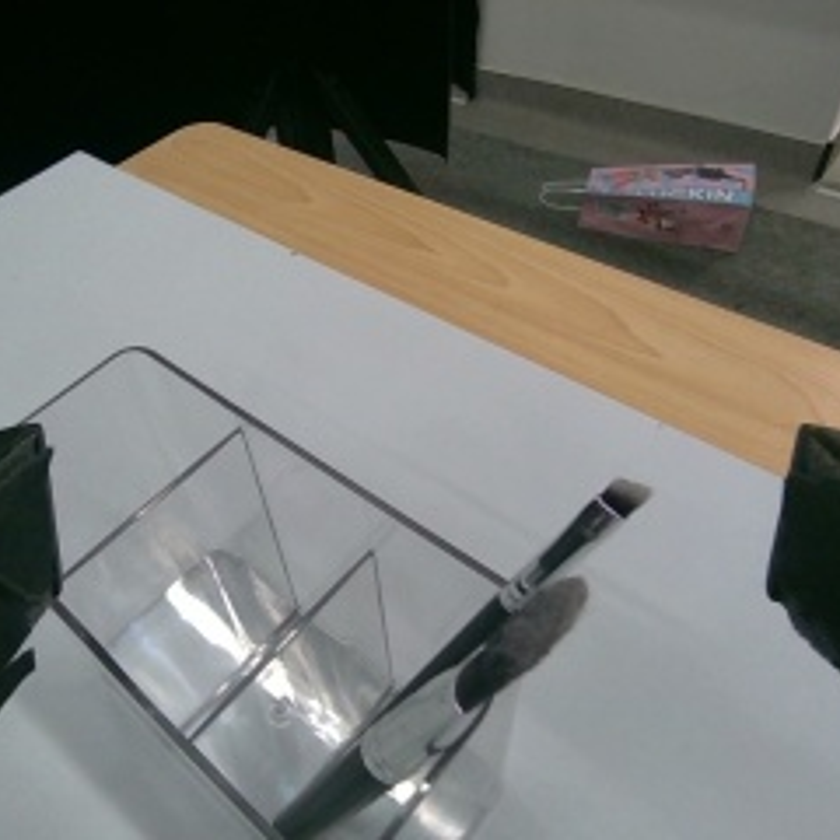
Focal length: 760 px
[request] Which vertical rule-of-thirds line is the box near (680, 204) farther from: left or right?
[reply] left
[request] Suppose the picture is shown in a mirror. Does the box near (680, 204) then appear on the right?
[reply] no
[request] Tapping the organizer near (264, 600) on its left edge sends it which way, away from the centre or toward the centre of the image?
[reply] toward the centre
